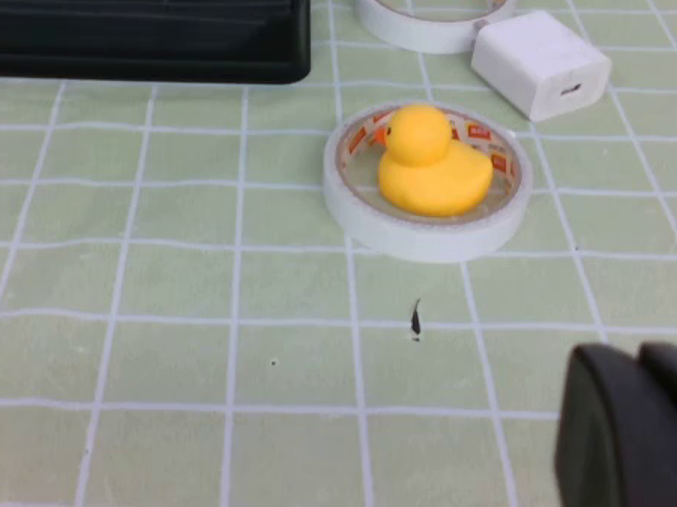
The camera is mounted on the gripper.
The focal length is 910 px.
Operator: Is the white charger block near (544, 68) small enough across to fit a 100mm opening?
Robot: yep
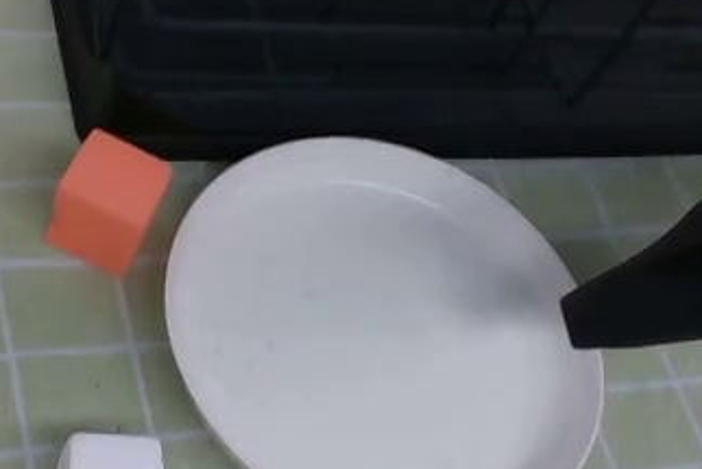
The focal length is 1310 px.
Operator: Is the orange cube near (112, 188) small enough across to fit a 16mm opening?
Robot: nope
